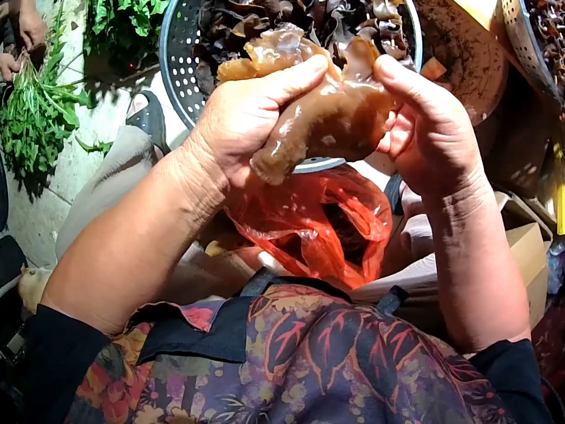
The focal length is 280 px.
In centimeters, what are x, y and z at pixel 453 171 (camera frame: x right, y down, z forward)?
(12.2, -2.7, 16.8)

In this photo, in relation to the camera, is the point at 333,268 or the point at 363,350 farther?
the point at 333,268

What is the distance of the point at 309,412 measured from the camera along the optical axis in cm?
14.2

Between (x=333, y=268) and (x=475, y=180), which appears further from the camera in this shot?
(x=333, y=268)

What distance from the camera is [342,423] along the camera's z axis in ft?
0.481

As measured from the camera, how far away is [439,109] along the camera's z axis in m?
0.148

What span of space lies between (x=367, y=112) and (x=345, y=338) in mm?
169

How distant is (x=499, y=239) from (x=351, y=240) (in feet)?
1.361

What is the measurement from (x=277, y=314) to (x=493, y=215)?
0.190 meters

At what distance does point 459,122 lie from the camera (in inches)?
5.91

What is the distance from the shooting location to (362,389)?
0.161 metres

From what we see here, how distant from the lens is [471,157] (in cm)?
15.9

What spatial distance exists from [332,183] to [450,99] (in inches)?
12.15

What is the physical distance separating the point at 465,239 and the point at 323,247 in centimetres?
32.3

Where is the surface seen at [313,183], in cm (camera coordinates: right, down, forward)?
(5.6, -5.1, 49.3)

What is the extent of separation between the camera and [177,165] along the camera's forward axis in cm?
18.1

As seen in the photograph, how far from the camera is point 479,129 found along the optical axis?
62.6 centimetres

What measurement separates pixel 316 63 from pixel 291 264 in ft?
1.069

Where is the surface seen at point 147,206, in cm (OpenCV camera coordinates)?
(-9.7, -0.2, 18.0)

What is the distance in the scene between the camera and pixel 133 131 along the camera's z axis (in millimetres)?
452
